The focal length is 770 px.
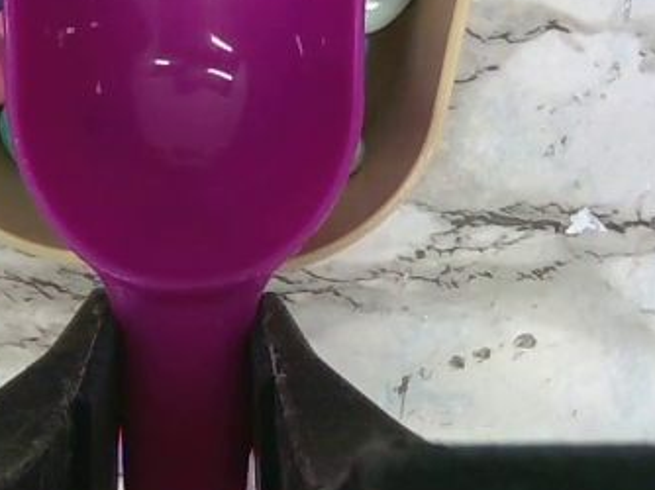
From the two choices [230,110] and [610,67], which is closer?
[230,110]

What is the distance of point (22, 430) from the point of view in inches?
3.19

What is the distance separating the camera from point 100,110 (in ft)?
0.450

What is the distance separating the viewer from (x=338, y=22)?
0.132 metres

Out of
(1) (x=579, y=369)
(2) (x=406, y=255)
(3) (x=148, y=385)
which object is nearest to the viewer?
(3) (x=148, y=385)

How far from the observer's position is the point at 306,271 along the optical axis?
0.665 feet

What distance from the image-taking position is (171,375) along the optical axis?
12.4 centimetres

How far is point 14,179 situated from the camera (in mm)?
153

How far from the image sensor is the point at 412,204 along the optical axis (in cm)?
19.6

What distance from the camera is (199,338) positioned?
0.124 m

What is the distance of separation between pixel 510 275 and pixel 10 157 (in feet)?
0.422

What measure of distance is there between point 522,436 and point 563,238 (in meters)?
0.067

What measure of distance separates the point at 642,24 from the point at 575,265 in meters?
0.063

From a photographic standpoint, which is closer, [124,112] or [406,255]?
[124,112]

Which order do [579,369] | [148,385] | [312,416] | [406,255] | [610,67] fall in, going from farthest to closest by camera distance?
[579,369]
[406,255]
[610,67]
[148,385]
[312,416]

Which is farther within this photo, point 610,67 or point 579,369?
point 579,369

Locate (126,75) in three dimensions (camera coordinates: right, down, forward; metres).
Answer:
(-0.038, -0.032, 0.140)

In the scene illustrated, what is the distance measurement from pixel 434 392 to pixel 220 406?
11.1 centimetres

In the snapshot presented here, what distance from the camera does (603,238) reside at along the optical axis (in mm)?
205

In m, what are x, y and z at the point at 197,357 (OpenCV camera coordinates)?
(-0.021, 0.018, 0.125)

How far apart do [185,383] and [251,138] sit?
0.151ft

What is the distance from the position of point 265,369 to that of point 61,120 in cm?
6.0

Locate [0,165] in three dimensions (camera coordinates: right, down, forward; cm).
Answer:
(-6.8, -1.6, 15.2)
